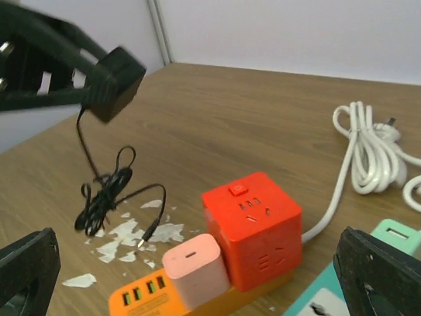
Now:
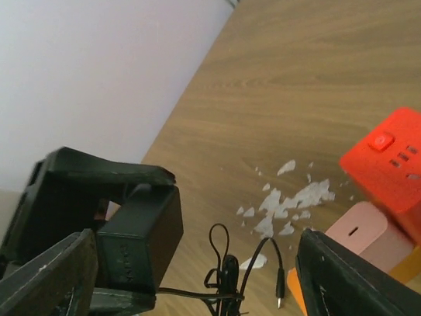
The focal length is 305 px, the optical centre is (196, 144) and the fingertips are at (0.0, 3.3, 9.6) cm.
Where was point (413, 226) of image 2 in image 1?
[237, 261]
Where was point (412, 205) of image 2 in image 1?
[243, 237]
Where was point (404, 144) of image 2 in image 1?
[253, 196]
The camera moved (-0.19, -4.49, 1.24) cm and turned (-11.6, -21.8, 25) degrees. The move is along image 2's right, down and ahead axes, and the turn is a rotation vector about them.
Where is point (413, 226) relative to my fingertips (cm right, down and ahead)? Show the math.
Same point in image 1: (237, 261)
Lens distortion: small
Without the rotation = (237, 261) rotated by (11.6, 21.8, -25) degrees = (399, 151)
Parallax in y = 151 - 226 = -75 px
Pixels from centre = 151 - 144 = 7 px
Depth = (focal length × move down - pixels from centre × move ahead) / parallax = (305 × (-4.49) - 7 × 1.24) / (-75) = (-1369.45 - 8.68) / (-75) = -1378.13 / (-75) = 18.4 cm
Right of the camera ≈ 13.3 cm
Down from the camera ≈ 5.0 cm
Offset = (right, down, depth) - fingertips = (13.3, 5.0, 18.4) - (0.0, 3.3, 9.6) = (13.3, 1.7, 8.8) cm
Is that point where the fingertips would close? no
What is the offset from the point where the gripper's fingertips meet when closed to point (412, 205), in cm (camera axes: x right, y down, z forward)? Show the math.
Same point in image 1: (243, 237)
Lens distortion: small
Without the rotation = (243, 237) rotated by (11.6, 21.8, -25) degrees = (396, 124)
Parallax in y = 124 - 205 = -81 px
Pixels from centre = 124 - 144 = -20 px
Depth = (focal length × move down - pixels from centre × move ahead) / parallax = (305 × (-4.49) - (-20) × 1.24) / (-81) = (-1369.45 - (-24.8)) / (-81) = -1344.65 / (-81) = 16.6 cm
Right of the camera ≈ 11.9 cm
Down from the camera ≈ 3.4 cm
Offset = (right, down, depth) - fingertips = (11.9, 3.4, 16.6) - (0.0, 3.3, 9.6) = (11.9, 0.1, 7.0) cm
Is that point where the fingertips would close? no
